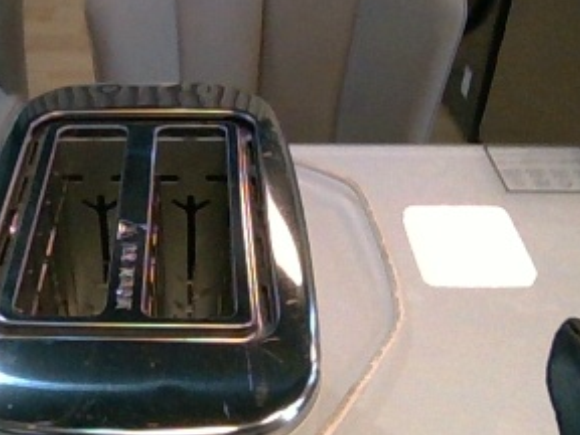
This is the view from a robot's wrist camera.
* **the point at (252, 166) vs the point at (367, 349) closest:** point at (252, 166)
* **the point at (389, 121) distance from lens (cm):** 116.2
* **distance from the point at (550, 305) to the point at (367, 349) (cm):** 15.2
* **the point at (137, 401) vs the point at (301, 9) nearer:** point at (137, 401)
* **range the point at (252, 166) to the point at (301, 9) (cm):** 78.6
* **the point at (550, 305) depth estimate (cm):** 63.6
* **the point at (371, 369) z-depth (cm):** 55.9
